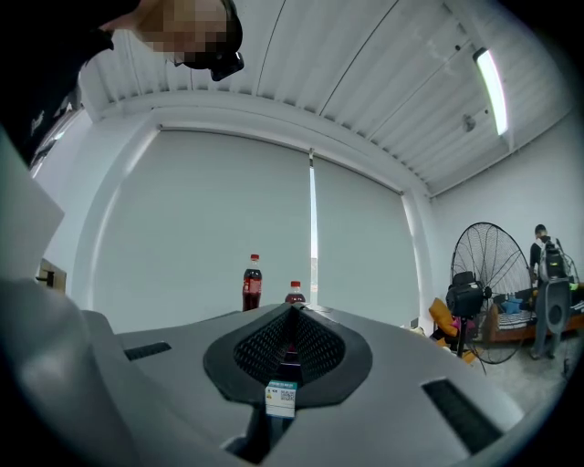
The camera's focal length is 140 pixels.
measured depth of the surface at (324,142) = 1.35 m
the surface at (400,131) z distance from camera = 1.28 m
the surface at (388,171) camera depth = 1.67 m
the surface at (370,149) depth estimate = 1.50 m
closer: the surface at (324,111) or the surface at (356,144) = The surface at (324,111)
